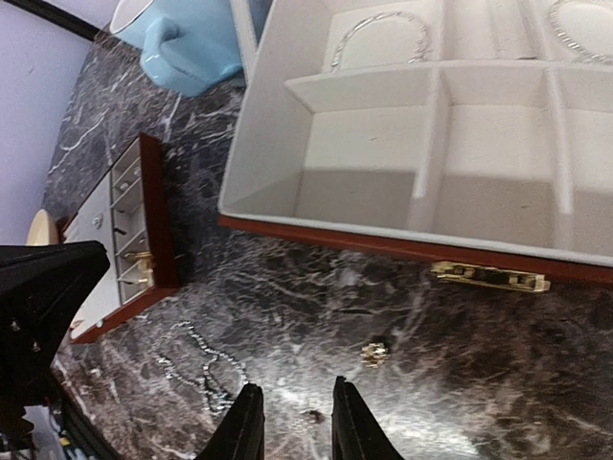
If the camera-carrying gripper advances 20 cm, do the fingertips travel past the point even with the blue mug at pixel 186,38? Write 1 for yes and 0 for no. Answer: 1
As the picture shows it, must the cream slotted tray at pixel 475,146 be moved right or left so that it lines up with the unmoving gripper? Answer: left
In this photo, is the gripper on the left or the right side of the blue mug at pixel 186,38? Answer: right
